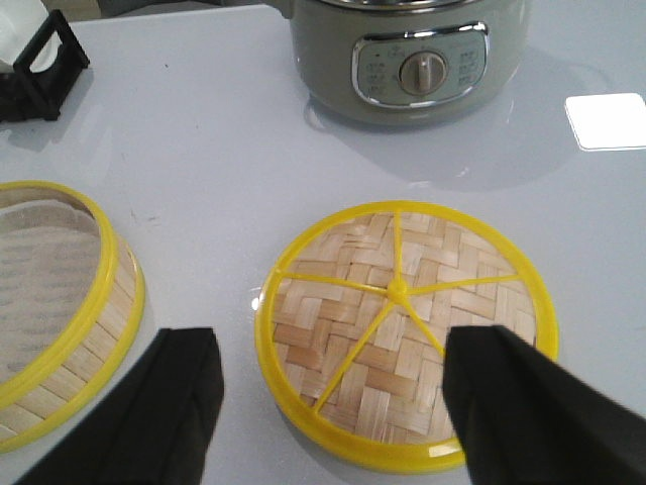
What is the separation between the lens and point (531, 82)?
0.548 meters

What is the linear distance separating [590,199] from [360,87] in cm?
22.9

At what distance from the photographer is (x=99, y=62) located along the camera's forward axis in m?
0.676

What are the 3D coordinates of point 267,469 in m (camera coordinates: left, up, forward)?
(0.035, -0.162, 0.341)

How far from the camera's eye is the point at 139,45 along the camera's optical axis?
0.689m

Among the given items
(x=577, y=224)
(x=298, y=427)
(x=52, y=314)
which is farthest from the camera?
(x=577, y=224)

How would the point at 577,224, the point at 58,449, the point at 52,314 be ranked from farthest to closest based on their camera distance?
1. the point at 577,224
2. the point at 52,314
3. the point at 58,449

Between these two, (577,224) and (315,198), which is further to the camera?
(315,198)

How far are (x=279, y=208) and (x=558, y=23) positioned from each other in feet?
1.376

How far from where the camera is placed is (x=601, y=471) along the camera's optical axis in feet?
0.220

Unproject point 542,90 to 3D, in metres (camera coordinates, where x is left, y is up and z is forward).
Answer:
(-0.239, 0.151, 0.538)

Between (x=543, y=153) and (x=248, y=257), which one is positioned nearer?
(x=248, y=257)

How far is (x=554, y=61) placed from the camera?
0.565 m

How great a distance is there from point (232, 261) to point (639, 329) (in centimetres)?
32.6

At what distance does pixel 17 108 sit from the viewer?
0.599m

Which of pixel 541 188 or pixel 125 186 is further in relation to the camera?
pixel 125 186

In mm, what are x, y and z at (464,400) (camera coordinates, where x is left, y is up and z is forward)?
(-29, -34, 99)

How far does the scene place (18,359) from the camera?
1.258 ft

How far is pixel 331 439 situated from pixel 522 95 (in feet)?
1.339

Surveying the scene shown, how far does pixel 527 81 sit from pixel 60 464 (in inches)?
22.89

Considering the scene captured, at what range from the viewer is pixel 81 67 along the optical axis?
661 millimetres

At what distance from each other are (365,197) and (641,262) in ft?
0.764

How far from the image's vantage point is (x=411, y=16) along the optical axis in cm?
41.2
